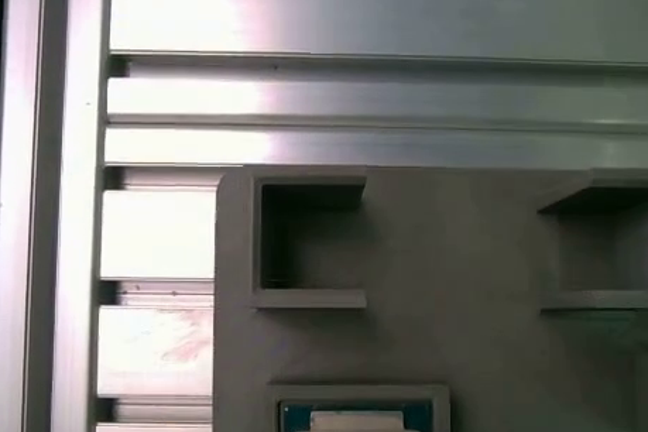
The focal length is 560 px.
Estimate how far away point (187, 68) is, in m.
0.20
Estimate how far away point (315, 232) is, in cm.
18.6
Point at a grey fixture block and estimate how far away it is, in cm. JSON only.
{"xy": [630, 232], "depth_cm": 17.6}
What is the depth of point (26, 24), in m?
0.19
